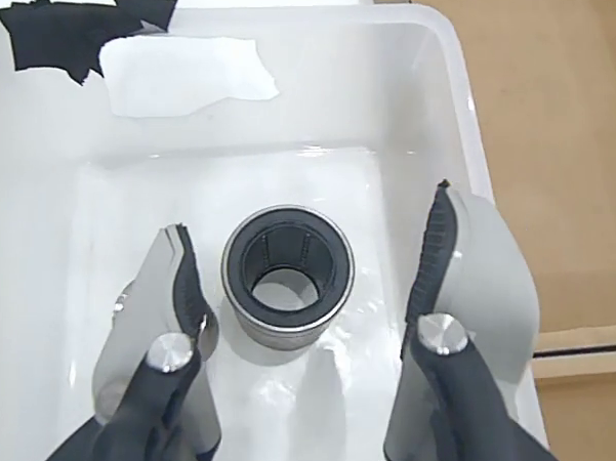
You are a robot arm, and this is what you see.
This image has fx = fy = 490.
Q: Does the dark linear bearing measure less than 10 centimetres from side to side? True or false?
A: True
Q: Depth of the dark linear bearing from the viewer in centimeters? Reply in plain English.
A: Roughly 20.7 centimetres from the viewpoint.
